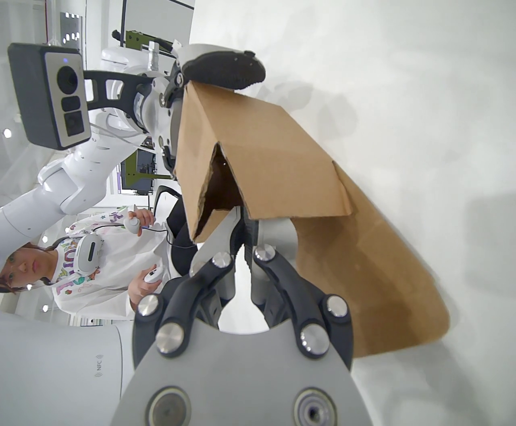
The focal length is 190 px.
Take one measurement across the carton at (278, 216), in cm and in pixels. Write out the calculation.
Physical size ~ 18.3 cm
Endpoints: (181, 117), (407, 347)
Size in pixels = sqrt((407 - 181)**2 + (347 - 117)**2) = 322 px
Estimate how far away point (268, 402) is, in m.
0.044
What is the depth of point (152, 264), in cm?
78.6
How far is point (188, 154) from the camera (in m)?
0.126
